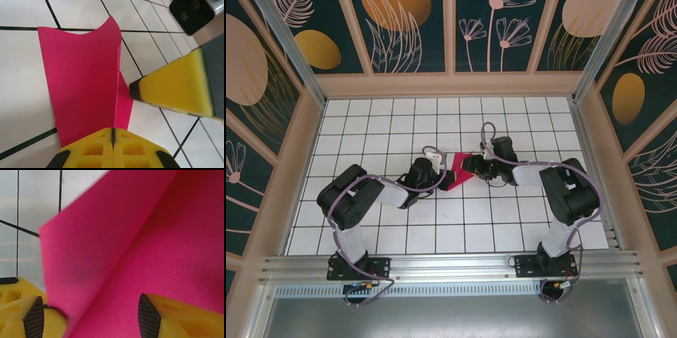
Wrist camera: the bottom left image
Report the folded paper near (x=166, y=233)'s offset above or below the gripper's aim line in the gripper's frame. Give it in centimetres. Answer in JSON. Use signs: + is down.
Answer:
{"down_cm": -1.5}
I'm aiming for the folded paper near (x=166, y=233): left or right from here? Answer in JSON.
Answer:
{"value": "right"}
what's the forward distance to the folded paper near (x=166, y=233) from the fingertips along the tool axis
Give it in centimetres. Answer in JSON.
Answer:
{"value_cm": 3.5}
